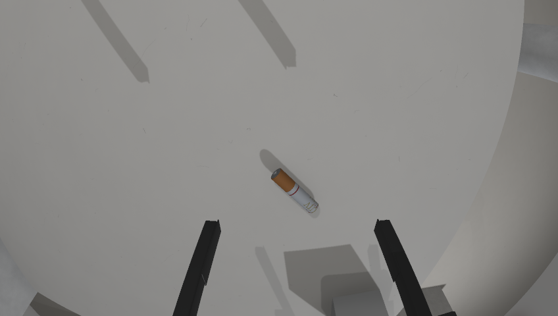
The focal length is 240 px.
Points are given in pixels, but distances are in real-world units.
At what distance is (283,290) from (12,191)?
1.337 ft

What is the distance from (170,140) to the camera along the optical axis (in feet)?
0.563

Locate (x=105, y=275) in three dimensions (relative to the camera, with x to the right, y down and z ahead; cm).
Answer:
(-24.1, 16.4, 25.2)

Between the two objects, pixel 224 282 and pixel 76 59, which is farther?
pixel 224 282

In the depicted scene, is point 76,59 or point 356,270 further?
point 356,270

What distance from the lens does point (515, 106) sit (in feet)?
2.960

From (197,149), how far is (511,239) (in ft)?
8.413

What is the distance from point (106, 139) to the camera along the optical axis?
0.170 meters

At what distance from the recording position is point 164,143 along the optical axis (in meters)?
0.172

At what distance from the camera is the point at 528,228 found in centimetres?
134.9

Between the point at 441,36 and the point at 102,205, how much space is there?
336 mm

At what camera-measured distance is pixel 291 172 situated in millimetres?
183

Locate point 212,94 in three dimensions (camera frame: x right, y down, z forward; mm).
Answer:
(-45, -43, 158)

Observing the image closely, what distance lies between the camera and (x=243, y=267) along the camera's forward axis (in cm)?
23.0

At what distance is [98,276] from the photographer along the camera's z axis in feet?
0.839

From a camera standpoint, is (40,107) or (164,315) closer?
(40,107)

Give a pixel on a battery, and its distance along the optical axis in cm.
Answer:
(294, 190), 17.8 cm

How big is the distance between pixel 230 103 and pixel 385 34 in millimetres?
117
